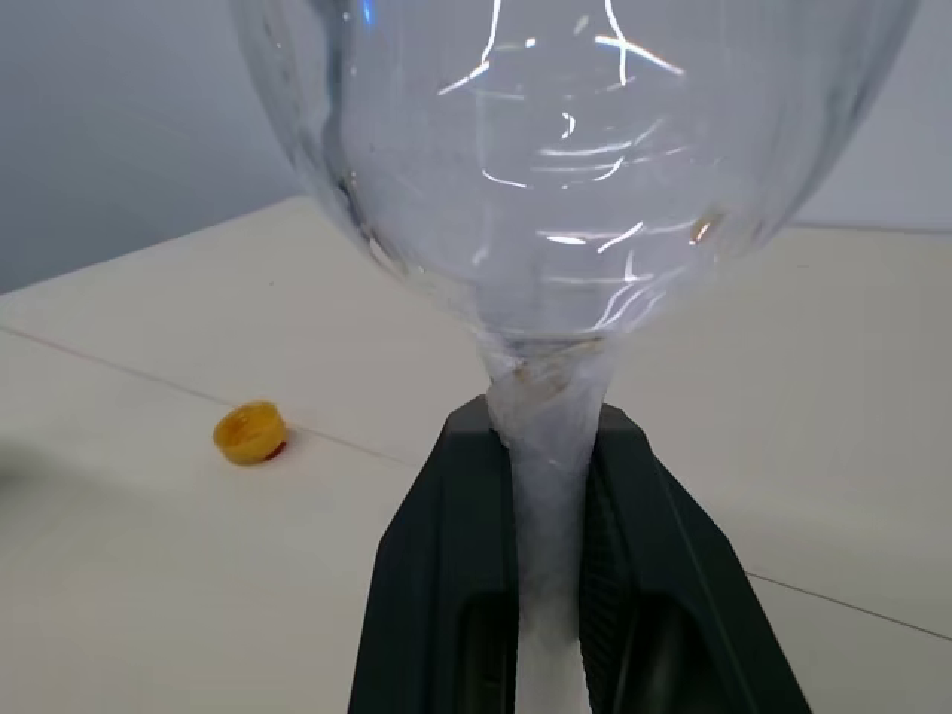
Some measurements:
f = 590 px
the small yellow cap_width (millimetres): 31
camera range to the small yellow cap (millimetres): 285
